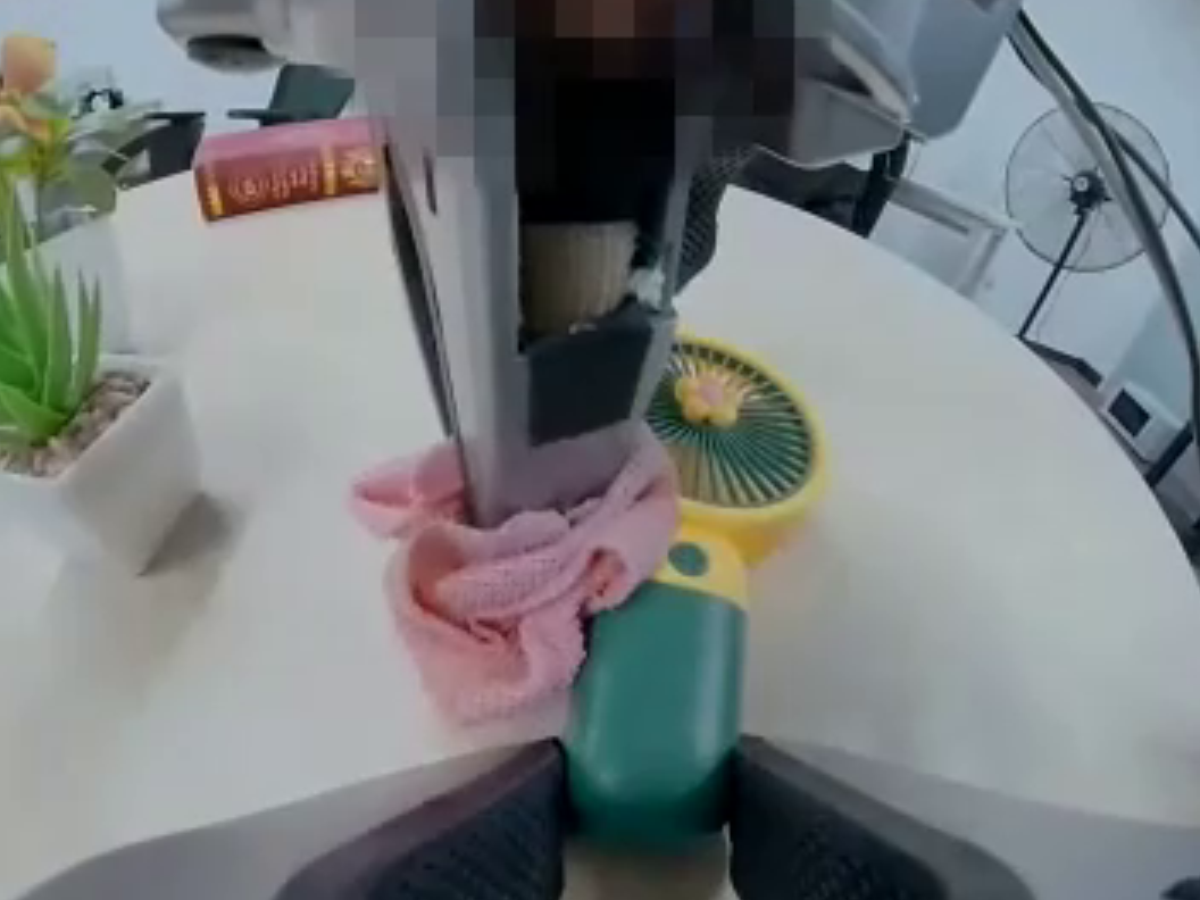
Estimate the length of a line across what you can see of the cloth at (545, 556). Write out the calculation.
Real span ≈ 6.4 cm
Opposite edges: (393, 612), (675, 510)
Span in pixels = √((675 − 393)² + (612 − 510)²) = 300 px
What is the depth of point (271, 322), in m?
0.224
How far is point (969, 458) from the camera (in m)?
0.246
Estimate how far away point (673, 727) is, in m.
0.080
